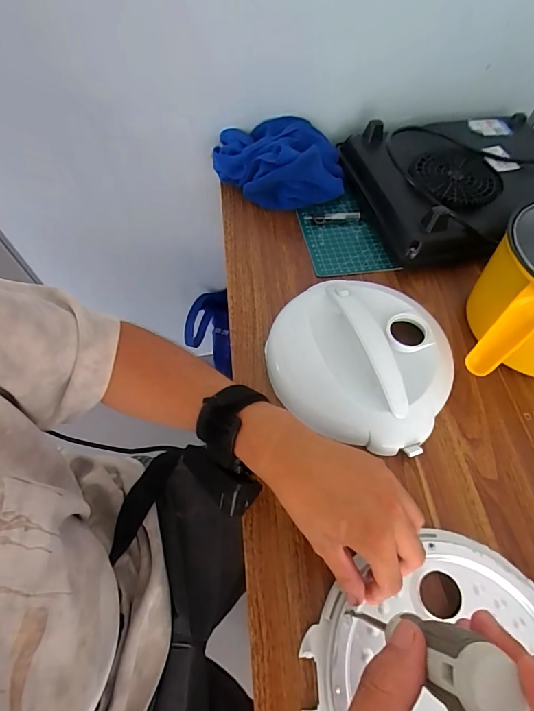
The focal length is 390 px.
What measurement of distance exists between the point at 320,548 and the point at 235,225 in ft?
1.462

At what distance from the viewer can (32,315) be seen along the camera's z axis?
0.969 ft

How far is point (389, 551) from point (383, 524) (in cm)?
1.8

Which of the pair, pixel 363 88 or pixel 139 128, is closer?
pixel 363 88

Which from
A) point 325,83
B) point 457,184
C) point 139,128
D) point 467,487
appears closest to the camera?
point 467,487

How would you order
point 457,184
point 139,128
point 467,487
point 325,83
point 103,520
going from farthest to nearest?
point 139,128, point 325,83, point 457,184, point 103,520, point 467,487

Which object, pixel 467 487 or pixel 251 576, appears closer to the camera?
pixel 251 576

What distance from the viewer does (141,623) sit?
39.3cm

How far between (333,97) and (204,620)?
31.57 inches

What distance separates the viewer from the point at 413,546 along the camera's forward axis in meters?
0.272

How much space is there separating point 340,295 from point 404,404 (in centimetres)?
13.8

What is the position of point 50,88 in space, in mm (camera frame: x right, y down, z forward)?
(-463, -573, 848)

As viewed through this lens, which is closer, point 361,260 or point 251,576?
point 251,576

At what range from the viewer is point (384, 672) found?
146mm

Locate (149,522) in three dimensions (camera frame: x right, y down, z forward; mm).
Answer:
(-135, 194, 449)

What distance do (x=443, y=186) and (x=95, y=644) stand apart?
62.9 centimetres

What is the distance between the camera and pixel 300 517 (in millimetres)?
271

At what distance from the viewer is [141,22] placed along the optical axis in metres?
0.513

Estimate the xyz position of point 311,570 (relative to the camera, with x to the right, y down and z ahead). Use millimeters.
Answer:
(38, 184, 328)

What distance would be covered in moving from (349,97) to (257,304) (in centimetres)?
44.0

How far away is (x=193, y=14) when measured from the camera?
1.386ft

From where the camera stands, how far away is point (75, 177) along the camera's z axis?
3.468 feet

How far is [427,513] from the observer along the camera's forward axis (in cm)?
35.5
